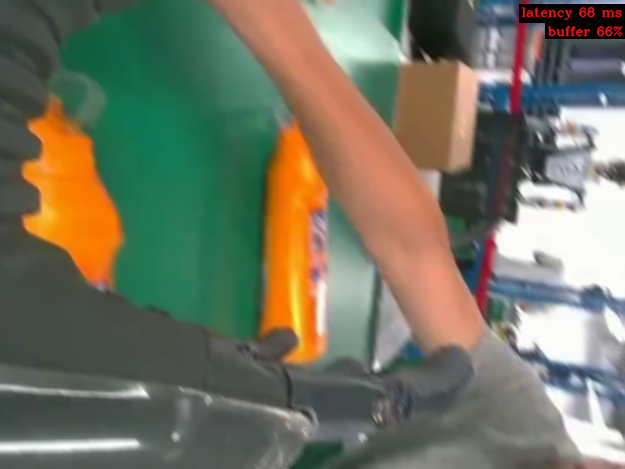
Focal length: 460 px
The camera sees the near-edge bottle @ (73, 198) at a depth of 253 millimeters.
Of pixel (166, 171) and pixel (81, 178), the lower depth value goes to pixel (81, 178).
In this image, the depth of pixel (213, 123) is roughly 437 millimeters.
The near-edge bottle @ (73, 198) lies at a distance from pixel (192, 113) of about 180 millimeters.
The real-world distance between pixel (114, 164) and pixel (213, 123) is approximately 119 millimeters.
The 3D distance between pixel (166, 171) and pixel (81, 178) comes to 131 millimeters.
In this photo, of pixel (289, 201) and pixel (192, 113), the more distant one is pixel (289, 201).
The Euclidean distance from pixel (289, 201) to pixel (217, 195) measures 78 millimeters.
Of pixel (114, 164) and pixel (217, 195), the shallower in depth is pixel (114, 164).
